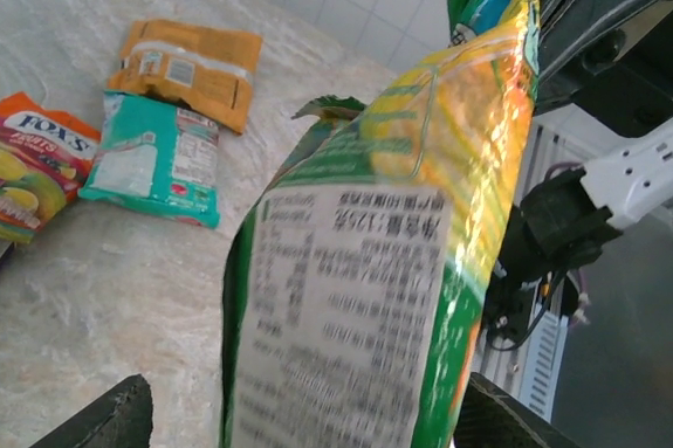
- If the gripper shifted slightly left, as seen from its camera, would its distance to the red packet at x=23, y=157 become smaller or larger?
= smaller
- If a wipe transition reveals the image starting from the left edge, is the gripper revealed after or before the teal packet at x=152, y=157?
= after
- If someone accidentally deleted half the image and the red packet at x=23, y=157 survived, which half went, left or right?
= right
